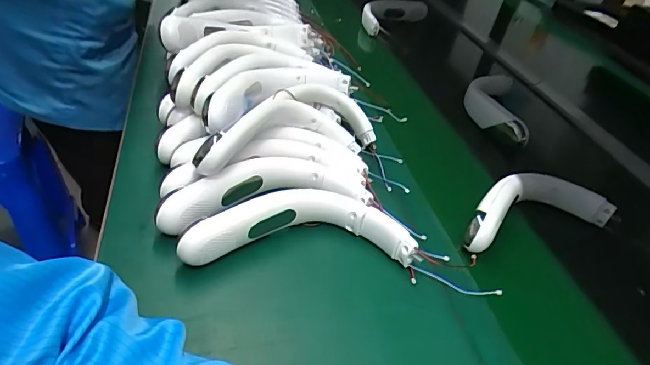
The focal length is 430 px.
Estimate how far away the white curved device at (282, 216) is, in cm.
46.8
